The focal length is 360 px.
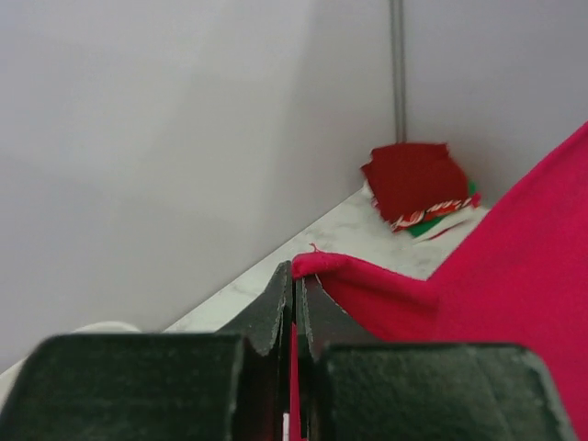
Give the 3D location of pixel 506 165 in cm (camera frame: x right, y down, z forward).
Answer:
(52.8, -14.3, 91.0)

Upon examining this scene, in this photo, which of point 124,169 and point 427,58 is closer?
point 124,169

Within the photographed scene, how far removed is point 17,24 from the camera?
497 mm

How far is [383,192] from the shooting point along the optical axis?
0.915m

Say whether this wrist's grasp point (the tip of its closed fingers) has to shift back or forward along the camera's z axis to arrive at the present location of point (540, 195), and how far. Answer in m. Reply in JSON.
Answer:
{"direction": "forward", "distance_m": 0.093}

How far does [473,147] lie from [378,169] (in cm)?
26.1

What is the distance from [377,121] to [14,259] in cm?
92.5

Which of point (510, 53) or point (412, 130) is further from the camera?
point (412, 130)

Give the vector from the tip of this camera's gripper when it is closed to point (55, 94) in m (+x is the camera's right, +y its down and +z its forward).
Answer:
(-0.378, -0.218, 0.406)

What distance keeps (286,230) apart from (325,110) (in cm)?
33.8

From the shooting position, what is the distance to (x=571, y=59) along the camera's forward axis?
0.690 meters

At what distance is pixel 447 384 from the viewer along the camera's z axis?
0.031 m

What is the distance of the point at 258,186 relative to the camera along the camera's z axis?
88.8 cm

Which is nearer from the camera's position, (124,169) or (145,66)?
(145,66)

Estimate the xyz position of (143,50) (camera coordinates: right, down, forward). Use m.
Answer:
(-0.263, -0.292, 0.605)

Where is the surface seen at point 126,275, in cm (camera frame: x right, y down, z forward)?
(-36.8, 11.3, 76.2)

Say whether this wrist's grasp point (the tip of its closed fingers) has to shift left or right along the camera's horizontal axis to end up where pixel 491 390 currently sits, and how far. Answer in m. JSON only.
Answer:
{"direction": "right", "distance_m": 0.018}

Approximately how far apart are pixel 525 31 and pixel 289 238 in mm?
721

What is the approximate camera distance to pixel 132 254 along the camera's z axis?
751 millimetres

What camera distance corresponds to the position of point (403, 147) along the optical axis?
97.3 centimetres

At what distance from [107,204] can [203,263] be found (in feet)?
0.905

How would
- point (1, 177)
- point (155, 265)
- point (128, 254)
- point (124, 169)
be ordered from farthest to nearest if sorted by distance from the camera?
point (155, 265), point (128, 254), point (124, 169), point (1, 177)

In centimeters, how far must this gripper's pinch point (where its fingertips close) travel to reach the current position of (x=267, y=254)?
86.1

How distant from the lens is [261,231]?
0.958m

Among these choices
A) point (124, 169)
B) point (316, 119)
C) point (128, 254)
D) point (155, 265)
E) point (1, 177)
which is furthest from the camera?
point (316, 119)

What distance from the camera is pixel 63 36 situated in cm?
53.3

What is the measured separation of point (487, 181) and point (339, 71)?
497 mm
